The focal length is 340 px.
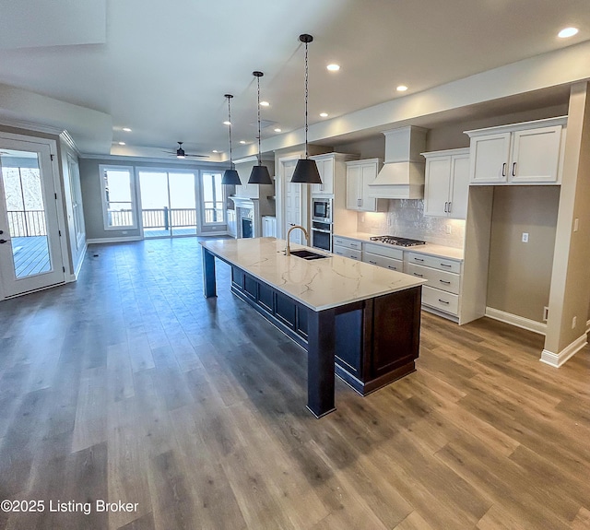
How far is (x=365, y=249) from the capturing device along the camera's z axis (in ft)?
17.7

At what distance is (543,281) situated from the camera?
3.87 metres

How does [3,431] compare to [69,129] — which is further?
[69,129]

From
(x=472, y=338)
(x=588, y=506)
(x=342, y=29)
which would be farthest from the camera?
(x=472, y=338)

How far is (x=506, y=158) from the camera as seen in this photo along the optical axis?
11.3 feet

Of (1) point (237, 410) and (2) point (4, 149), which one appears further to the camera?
(2) point (4, 149)

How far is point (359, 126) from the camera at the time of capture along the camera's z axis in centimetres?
510

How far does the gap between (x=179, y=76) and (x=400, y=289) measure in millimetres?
3298

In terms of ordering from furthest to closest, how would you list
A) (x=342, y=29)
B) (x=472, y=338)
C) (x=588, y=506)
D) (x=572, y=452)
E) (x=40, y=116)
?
1. (x=40, y=116)
2. (x=472, y=338)
3. (x=342, y=29)
4. (x=572, y=452)
5. (x=588, y=506)

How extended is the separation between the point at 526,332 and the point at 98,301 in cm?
576

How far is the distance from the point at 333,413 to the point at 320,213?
4.44 metres

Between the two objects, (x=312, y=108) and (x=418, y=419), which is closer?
(x=418, y=419)

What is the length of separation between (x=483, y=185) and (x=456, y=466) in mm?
3033

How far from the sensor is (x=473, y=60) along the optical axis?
314 centimetres

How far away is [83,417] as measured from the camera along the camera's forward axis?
245 centimetres

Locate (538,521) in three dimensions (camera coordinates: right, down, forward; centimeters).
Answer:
(122, 128, 167)

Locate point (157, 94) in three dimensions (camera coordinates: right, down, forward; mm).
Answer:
(-1831, -2265, 4453)

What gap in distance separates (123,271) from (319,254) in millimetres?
4704

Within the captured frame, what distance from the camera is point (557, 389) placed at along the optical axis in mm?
2797

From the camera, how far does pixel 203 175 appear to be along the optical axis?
11805 mm

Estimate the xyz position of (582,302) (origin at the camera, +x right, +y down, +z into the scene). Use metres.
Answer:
(2.97, 0.39, 3.47)

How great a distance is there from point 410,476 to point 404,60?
3.42 meters

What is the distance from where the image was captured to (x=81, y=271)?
678 cm
